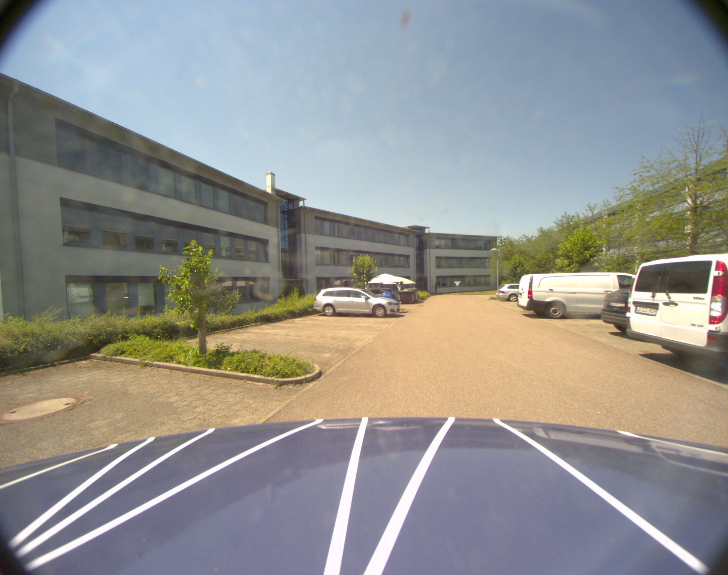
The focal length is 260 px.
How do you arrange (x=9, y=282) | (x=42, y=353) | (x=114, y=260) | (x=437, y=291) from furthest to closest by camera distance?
1. (x=437, y=291)
2. (x=114, y=260)
3. (x=9, y=282)
4. (x=42, y=353)

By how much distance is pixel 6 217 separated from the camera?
923 centimetres

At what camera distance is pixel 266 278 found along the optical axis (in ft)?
70.7

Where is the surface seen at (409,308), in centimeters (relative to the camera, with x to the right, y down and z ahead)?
(319, 129, 1839)

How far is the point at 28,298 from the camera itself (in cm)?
970

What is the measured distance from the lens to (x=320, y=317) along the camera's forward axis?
1356cm

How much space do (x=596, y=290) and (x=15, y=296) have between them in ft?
71.6

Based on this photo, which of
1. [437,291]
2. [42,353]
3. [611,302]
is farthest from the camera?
[437,291]

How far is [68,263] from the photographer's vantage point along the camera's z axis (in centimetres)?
1068

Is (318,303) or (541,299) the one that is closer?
(541,299)

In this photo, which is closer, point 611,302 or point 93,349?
point 93,349

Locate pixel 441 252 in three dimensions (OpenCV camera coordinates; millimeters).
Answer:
(12730, -6268, 42705)

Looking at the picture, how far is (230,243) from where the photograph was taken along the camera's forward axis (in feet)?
60.4

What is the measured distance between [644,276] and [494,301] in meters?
18.8

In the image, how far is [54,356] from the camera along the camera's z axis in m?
5.09

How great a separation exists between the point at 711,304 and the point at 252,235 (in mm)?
22026

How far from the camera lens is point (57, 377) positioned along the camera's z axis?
474 centimetres

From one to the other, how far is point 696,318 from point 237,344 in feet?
31.0

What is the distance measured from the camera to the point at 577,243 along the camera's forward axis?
1200 centimetres

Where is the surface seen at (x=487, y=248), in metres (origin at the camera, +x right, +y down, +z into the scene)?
(22.27, -7.71, 46.51)

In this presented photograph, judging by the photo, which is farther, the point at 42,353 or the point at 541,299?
the point at 541,299

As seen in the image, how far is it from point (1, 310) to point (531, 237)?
155ft

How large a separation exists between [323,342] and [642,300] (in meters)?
7.15
